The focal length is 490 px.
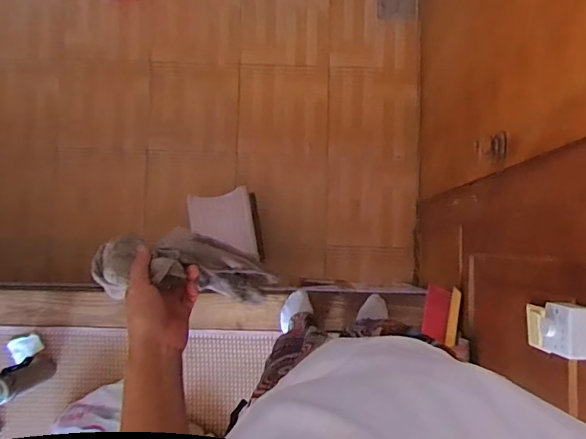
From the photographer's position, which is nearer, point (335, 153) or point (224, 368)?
point (224, 368)

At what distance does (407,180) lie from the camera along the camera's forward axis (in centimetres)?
195.9

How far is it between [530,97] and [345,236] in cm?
105.7

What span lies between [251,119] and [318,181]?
0.390 metres

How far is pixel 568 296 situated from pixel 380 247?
1125 millimetres

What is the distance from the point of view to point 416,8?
2014 millimetres

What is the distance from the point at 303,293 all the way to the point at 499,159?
0.647 m

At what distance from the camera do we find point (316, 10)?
2.092 meters

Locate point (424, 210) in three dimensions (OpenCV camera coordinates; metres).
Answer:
(0.503, -0.034, 1.856)

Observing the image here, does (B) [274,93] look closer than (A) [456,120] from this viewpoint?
No

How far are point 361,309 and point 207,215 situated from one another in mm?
636

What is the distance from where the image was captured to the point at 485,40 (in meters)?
1.311

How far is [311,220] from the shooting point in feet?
6.617

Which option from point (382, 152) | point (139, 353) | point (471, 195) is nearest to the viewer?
point (139, 353)

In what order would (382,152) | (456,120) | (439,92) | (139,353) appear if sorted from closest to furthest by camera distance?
1. (139,353)
2. (456,120)
3. (439,92)
4. (382,152)

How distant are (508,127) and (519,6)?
275 mm

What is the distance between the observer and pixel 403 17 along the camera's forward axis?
6.676 ft

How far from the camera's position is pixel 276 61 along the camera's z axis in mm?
2096

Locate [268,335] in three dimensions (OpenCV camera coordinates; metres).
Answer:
(-0.071, 0.337, 1.430)

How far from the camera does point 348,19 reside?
2.079 m

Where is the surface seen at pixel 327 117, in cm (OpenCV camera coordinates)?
(14.4, -42.6, 204.5)

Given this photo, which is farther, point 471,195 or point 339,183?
point 339,183

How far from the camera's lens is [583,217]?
0.814 m
